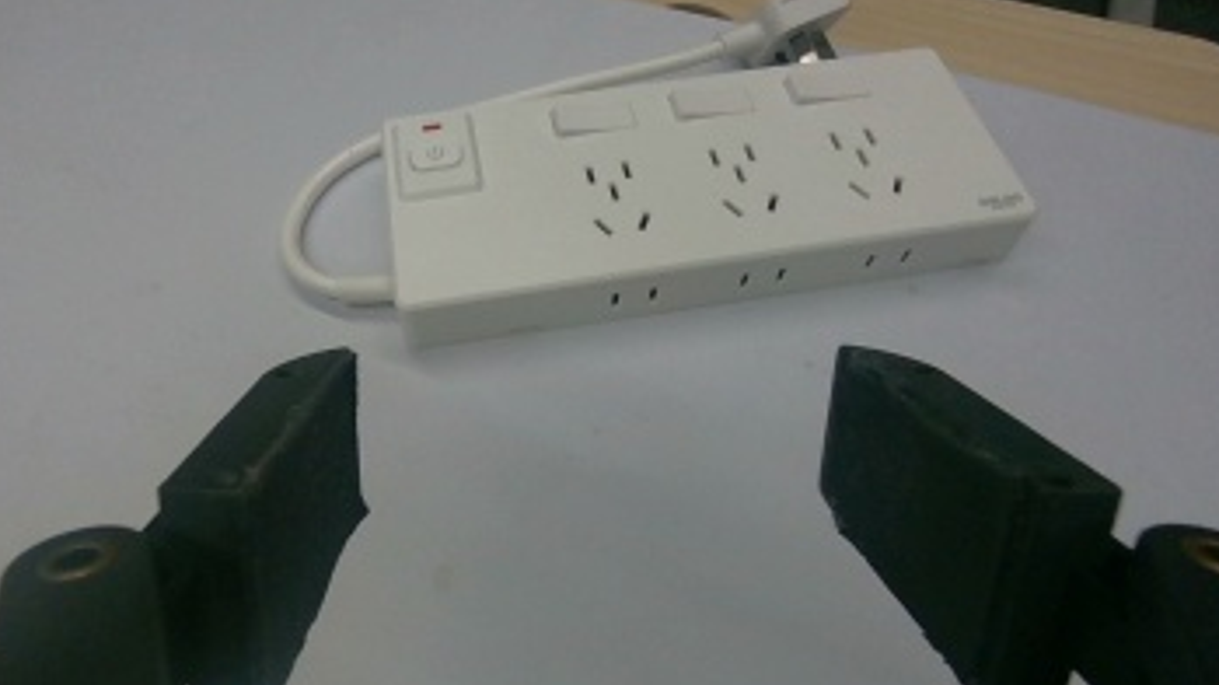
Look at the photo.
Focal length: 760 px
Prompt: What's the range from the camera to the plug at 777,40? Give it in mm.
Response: It's roughly 297 mm from the lens.

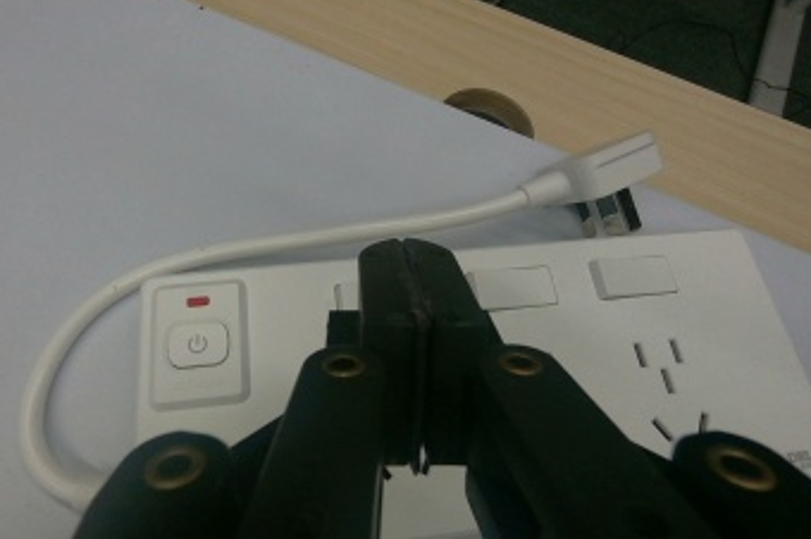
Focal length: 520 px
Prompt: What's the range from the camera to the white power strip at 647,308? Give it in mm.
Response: It's roughly 173 mm from the lens.

